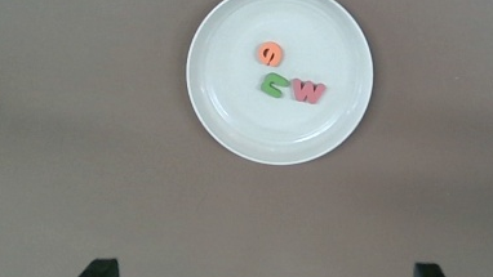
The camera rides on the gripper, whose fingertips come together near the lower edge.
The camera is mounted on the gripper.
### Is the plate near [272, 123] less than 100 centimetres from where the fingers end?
yes

